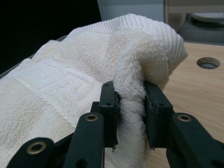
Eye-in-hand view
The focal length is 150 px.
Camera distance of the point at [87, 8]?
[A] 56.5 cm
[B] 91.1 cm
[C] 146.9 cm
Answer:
[C]
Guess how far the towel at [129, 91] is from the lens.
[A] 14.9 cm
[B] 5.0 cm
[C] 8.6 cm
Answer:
[C]
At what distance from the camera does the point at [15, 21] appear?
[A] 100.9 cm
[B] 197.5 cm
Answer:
[A]
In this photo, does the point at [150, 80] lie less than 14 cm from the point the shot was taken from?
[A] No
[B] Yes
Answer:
[B]
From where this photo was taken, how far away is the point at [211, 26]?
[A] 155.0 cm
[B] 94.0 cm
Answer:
[A]
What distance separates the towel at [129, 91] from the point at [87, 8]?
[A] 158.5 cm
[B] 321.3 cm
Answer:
[A]
